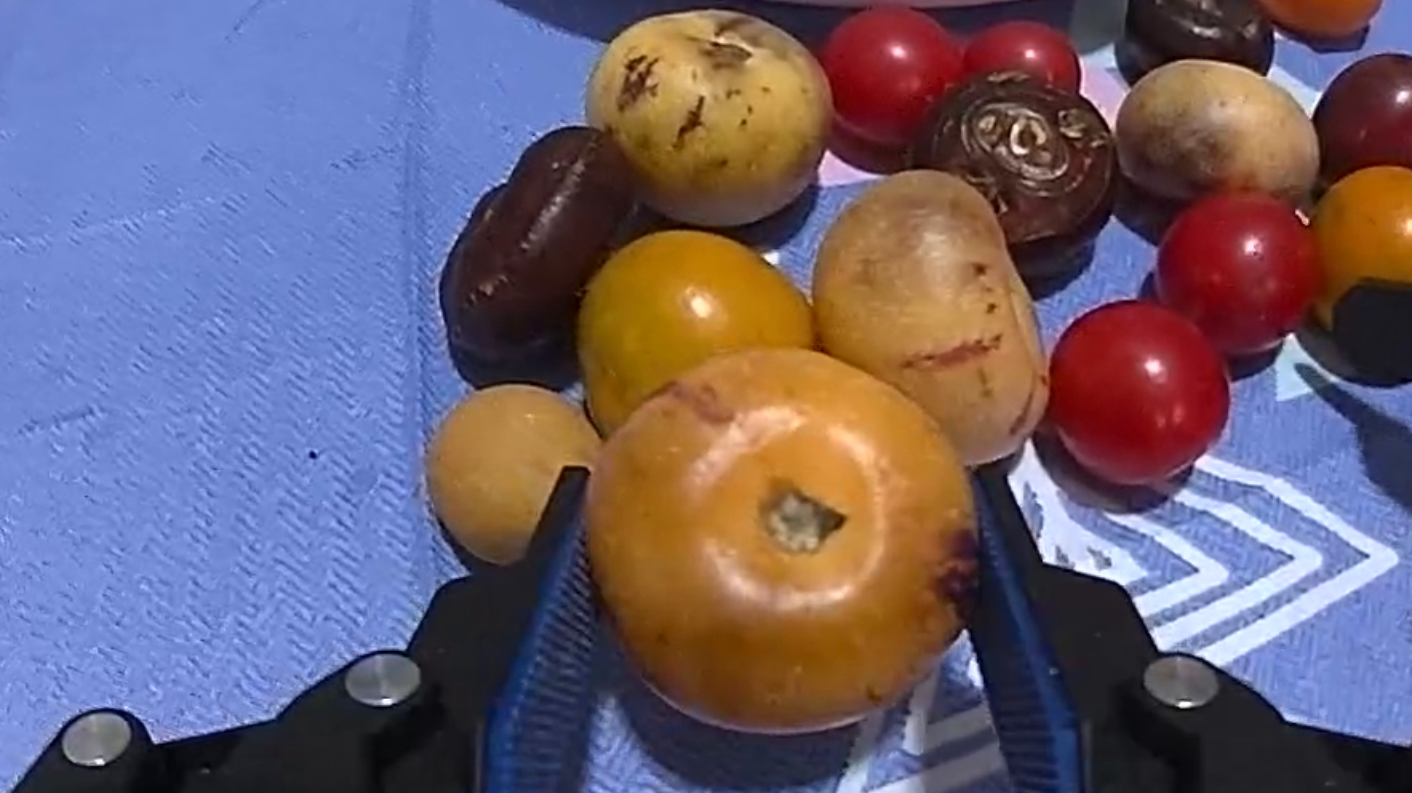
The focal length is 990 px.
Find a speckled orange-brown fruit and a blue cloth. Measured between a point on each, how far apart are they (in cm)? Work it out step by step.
Speckled orange-brown fruit: at (779, 515), depth ≈ 9.6 cm
Blue cloth: at (77, 422), depth ≈ 15.0 cm
Gap in the image plane ≈ 13.3 cm
Depth gap = 15.0 - 9.6 = 5.4 cm
Straight-line distance = sqrt(gap in the image plane^2 + depth gap^2) = sqrt(13.3^2 + 5.4^2) = 14.4 cm
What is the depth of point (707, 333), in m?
0.14
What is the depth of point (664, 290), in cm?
13.8
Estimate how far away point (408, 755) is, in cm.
7.0
